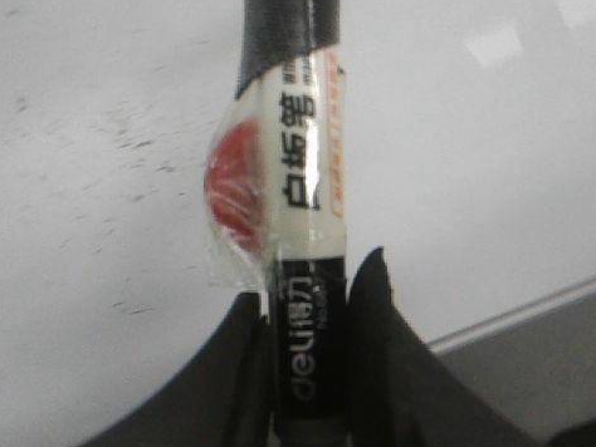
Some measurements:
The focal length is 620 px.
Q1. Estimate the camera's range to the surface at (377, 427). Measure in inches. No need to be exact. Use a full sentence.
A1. The surface at (377, 427) is at a depth of 3 in.

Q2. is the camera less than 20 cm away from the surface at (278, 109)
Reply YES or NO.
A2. YES.

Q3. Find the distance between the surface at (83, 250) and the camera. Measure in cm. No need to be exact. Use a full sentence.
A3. In camera coordinates, the surface at (83, 250) has a depth of 32 cm.

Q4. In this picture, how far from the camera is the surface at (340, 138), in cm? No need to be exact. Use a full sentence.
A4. From where the picture was taken, the surface at (340, 138) is about 11 cm away.

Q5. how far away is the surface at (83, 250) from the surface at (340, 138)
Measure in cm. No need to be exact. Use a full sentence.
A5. distance from the surface at (340, 138) to the surface at (83, 250) is roughly 24 cm

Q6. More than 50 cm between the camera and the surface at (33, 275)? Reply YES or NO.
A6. NO.

